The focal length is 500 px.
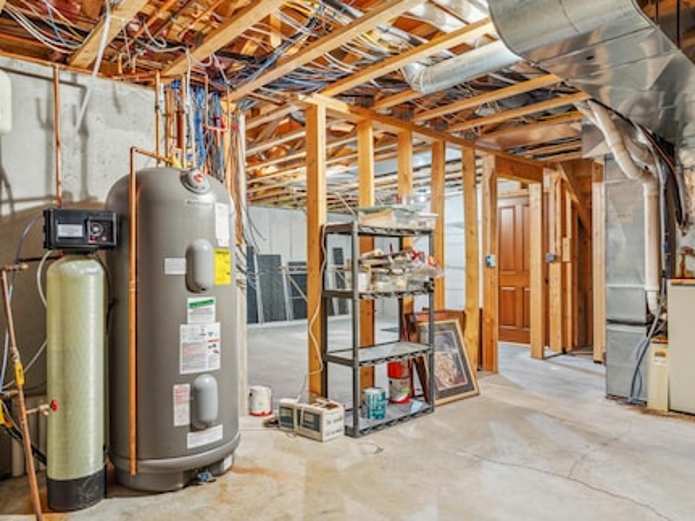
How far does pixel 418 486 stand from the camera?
2512mm

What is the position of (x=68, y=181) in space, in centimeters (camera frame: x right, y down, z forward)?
(-161, -46, 289)

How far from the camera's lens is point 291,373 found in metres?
5.15

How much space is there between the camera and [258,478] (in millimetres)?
2599

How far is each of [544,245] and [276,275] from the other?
493cm

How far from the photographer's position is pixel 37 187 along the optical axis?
2.78 m

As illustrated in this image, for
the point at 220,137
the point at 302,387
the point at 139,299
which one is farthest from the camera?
the point at 302,387

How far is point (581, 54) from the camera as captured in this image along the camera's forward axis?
2.30m

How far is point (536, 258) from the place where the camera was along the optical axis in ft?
20.6

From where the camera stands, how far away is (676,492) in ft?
8.09

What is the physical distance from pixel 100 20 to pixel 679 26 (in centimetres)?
273

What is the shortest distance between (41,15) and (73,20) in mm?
159

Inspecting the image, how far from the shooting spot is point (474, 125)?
14.7ft

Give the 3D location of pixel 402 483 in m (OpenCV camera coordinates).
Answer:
(0.28, 1.13, 2.55)

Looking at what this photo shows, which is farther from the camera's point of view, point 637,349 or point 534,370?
point 534,370

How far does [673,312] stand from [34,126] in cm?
453

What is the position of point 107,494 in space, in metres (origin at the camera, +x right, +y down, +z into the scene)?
(-1.18, 1.15, 2.41)

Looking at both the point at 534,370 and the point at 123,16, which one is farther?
the point at 534,370

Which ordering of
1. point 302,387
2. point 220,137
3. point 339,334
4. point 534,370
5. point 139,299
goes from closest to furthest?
point 139,299
point 220,137
point 302,387
point 534,370
point 339,334

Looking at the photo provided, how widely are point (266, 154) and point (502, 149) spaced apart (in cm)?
267

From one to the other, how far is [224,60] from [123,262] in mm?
1653

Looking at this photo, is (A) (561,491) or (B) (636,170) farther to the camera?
(B) (636,170)

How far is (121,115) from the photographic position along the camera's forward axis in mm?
3103
